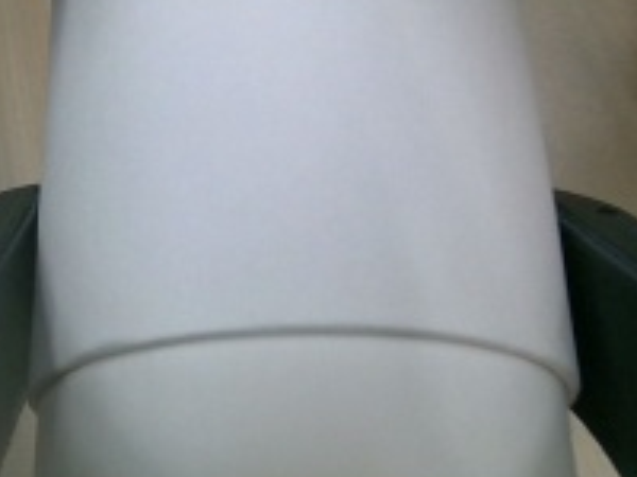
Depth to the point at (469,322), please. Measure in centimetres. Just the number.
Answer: 6.1
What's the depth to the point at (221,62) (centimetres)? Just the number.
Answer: 6.3
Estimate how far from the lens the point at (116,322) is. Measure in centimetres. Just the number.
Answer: 5.9
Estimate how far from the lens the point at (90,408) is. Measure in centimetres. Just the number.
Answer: 6.0
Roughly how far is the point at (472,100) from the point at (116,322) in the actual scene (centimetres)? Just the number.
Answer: 4.0
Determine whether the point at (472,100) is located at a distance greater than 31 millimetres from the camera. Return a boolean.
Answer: true
